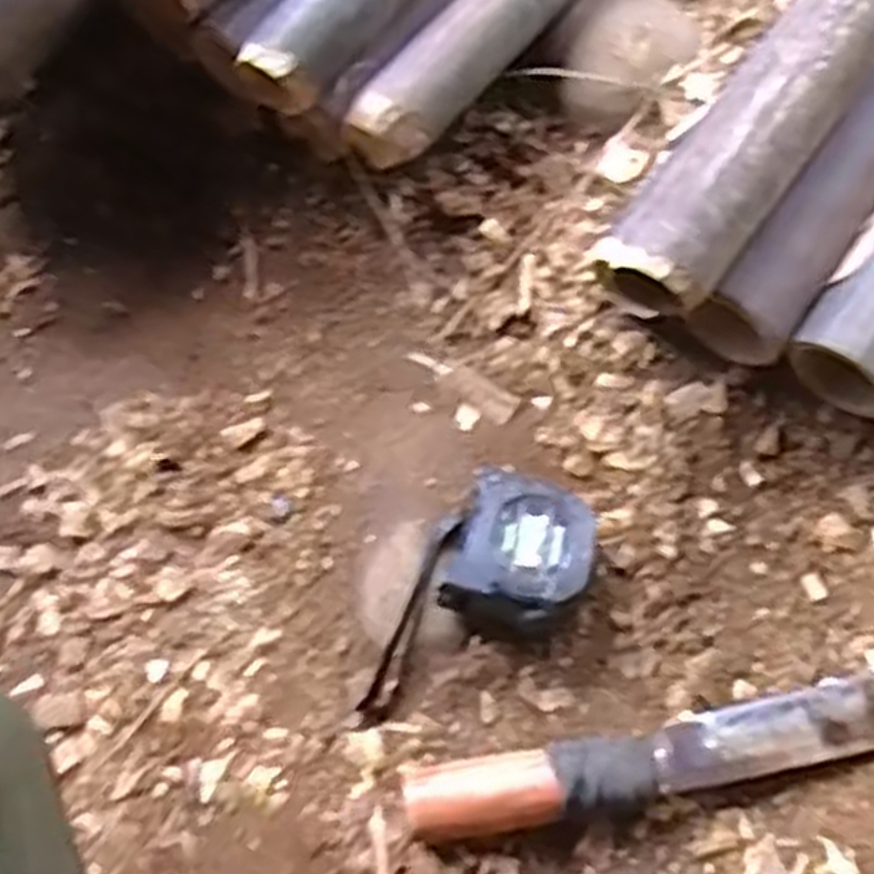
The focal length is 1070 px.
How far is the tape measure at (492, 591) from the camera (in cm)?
61.5
